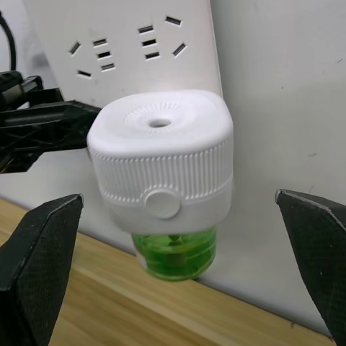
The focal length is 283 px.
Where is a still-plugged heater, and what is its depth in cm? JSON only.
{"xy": [161, 155], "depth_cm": 9.4}
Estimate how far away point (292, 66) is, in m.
0.164
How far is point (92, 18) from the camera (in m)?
0.138
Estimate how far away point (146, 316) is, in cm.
32.6
